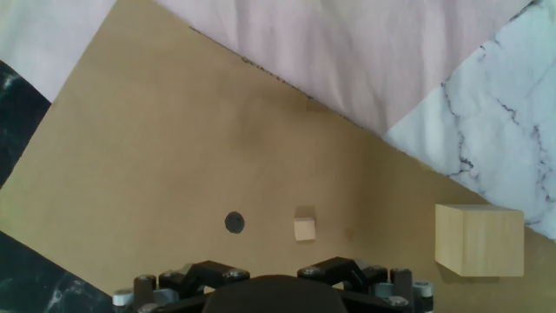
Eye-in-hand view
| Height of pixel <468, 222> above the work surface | 60 millimeters. |
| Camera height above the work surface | 420 millimeters. |
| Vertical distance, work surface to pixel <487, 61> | 0 millimeters. |
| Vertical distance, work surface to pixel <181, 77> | 0 millimeters. |
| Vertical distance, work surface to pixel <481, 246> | 61 millimeters. |
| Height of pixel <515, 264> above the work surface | 61 millimeters. |
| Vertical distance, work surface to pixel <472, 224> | 60 millimeters. |
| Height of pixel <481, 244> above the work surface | 61 millimeters. |
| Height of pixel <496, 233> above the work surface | 61 millimeters. |
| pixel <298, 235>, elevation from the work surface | 21 millimeters. |
